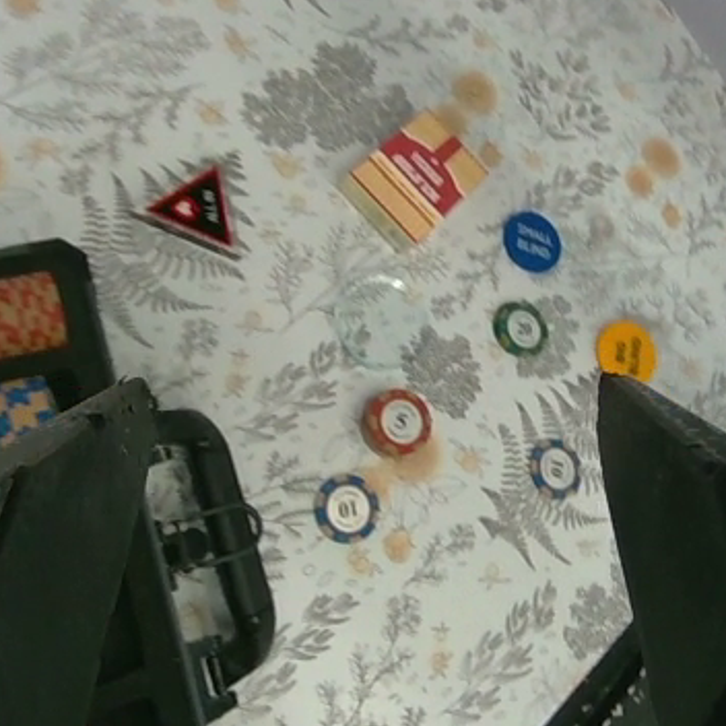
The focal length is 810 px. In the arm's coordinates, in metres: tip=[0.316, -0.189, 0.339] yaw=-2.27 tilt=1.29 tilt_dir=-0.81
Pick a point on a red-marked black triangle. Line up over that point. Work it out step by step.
Red-marked black triangle: pixel (196, 213)
Where the gripper would land: (165, 541)
Offset right in the picture ≈ 0.005 m
Offset up in the picture ≈ 0.198 m
Picture right, in the arm's axes = (cos(yaw), sin(yaw)) = (cos(-2.27), sin(-2.27)) = (-0.644, -0.765)
Picture up, in the arm's axes = (-sin(yaw), cos(yaw)) = (0.765, -0.644)
Move = offset right · picture right + offset up · picture up = 0.005 · (-0.644, -0.765) + 0.198 · (0.765, -0.644) = (0.148, -0.131) m
Goal = tip + move = (0.316, -0.189) + (0.148, -0.131) = (0.464, -0.320) m
Length of the move = √(0.148² + (-0.131)²) = 0.198 m
Lined up already (within 0.02 m)? 0.198 ≥ 0.02, so no
